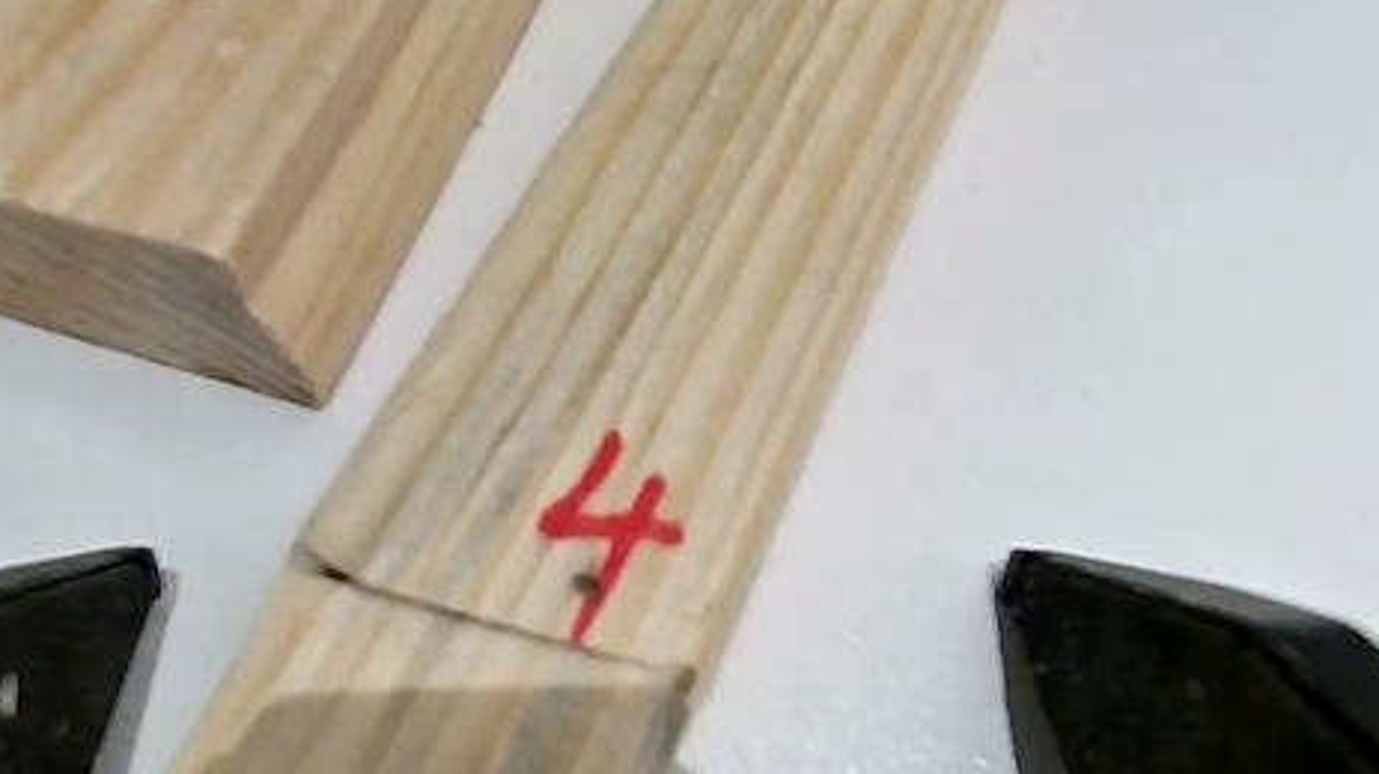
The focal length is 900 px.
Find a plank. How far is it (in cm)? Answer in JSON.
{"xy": [498, 620], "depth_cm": 8.4}
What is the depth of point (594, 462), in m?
0.092
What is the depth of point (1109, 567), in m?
0.082
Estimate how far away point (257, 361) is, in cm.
10.6
